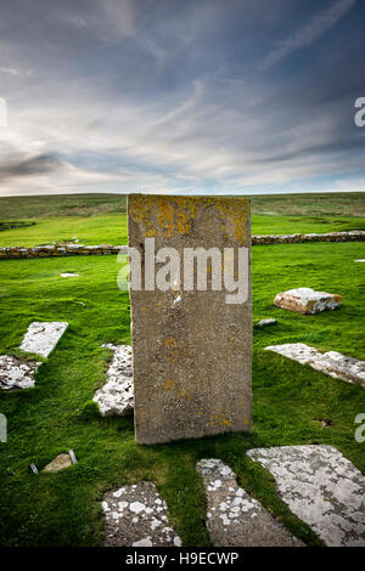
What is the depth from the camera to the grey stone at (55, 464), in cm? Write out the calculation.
Opposite edges: (41, 471), (71, 458)
Physical span across the line of sight ≈ 37.3 cm
Apparent span = √((71 - 41)² + (471 - 458)²) = 33 px
Focal length ≈ 300 px
Distance from the camera = focal length · physical span / apparent span = 300 · 37.3 / 33 = 339.1 cm
